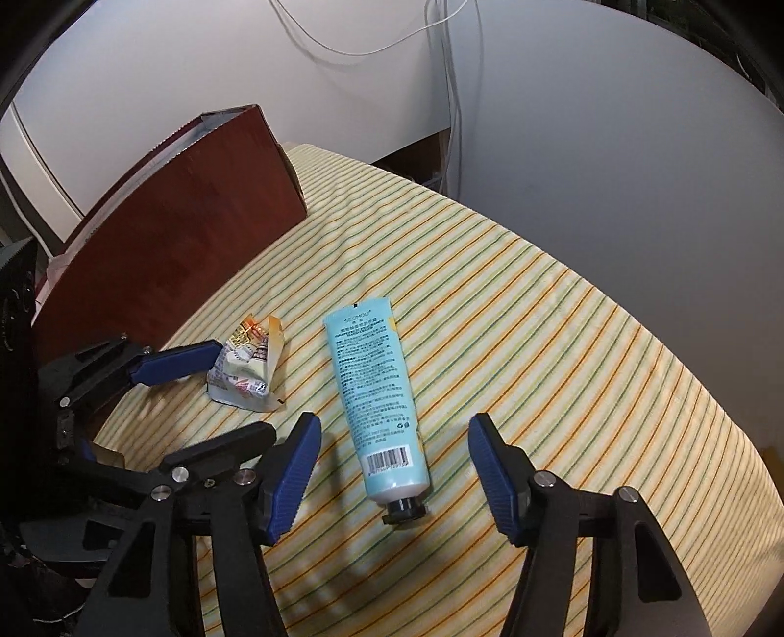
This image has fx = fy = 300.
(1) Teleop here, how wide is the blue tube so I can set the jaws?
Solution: Around 3.1 centimetres across.
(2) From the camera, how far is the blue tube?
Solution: 12.7 centimetres or so.
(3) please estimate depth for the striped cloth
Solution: That's 14.2 centimetres.
